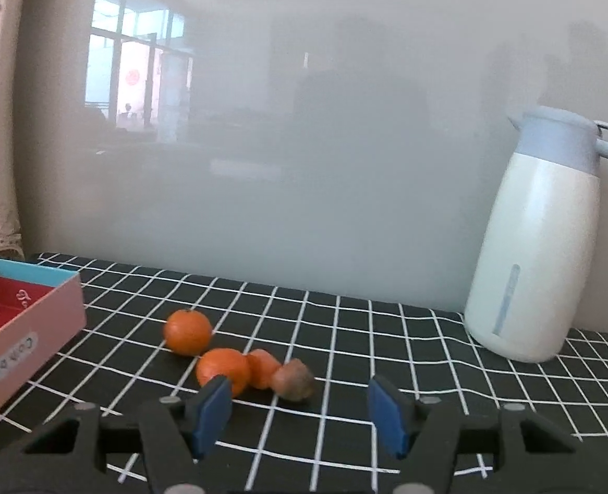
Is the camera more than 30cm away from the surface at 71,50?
yes

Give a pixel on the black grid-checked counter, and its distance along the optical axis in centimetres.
414,333, 39.4cm

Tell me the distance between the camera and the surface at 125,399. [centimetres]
25.0cm

